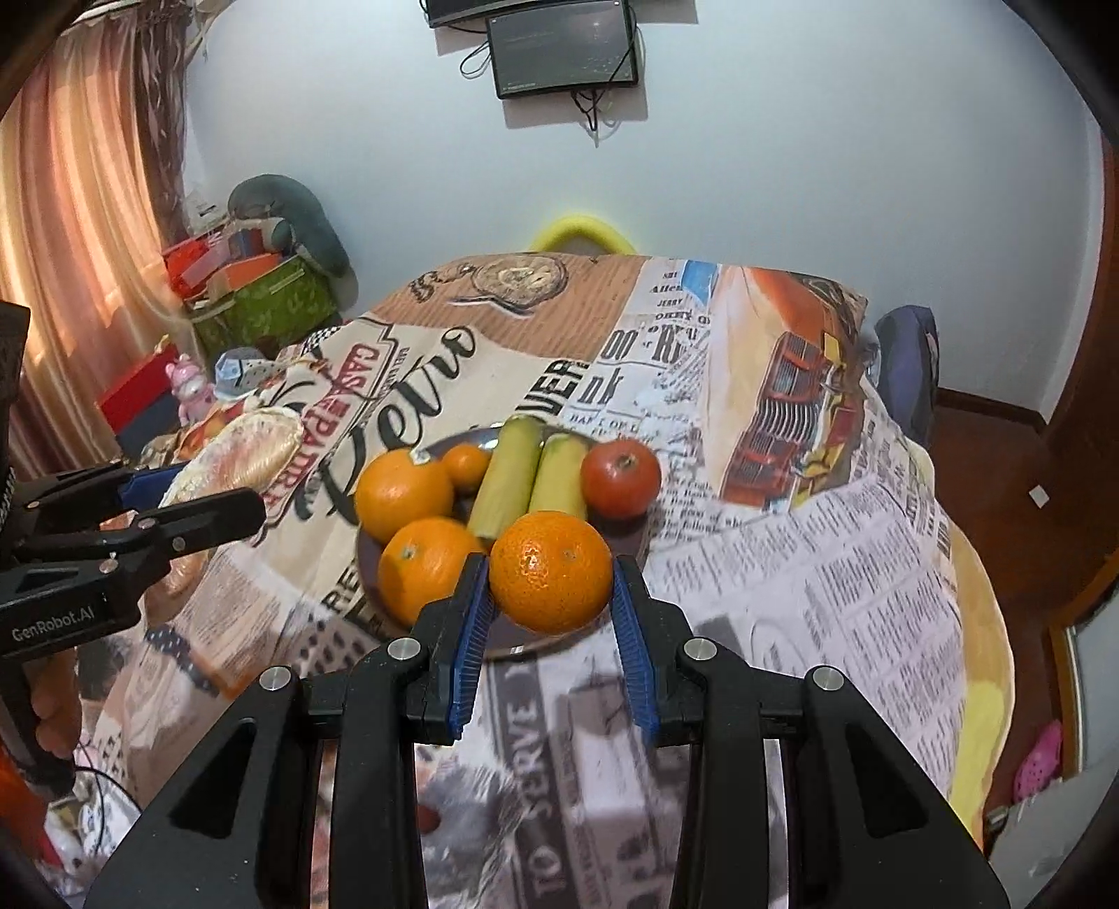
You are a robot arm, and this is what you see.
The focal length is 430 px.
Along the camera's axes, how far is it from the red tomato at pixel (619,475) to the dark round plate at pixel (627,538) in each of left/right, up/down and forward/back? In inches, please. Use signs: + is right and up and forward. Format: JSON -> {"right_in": 0.3, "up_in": -1.5, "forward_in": 0.5}
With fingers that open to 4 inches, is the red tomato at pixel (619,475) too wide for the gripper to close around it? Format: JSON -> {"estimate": false}
